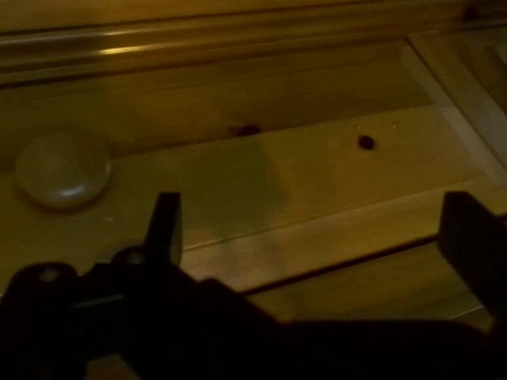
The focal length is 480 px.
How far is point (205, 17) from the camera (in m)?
0.33
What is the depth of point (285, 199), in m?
0.26
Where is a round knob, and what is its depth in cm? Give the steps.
Location: (62, 167)
Opposite edges: (16, 176), (111, 165)
Span in pixels = √((111 − 16)² + (176 − 165)²) = 96 px
Actual span ≈ 4.5 cm
Distance = focal length × actual span / span in pixels = 480 × 4.5 / 96 = 22.5 cm
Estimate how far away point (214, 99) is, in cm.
29.9
